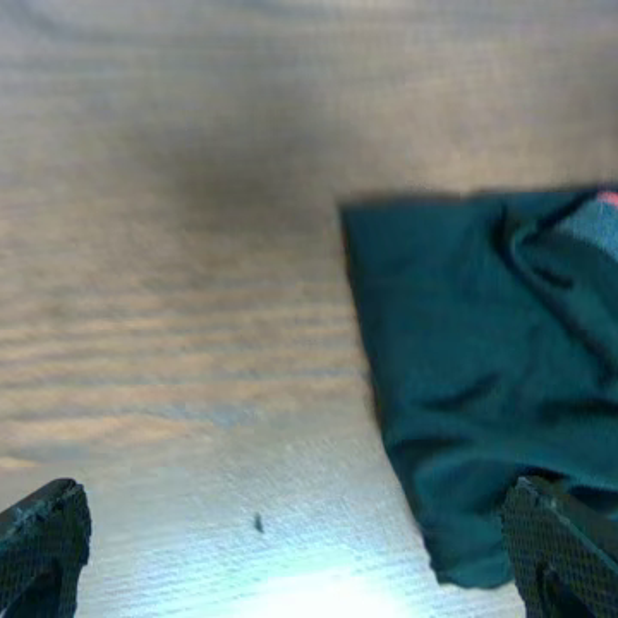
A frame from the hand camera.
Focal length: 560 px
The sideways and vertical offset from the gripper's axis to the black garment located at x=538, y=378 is 12 centimetres to the right and 8 centimetres down.
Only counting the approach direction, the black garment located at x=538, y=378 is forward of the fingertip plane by 17 centimetres.
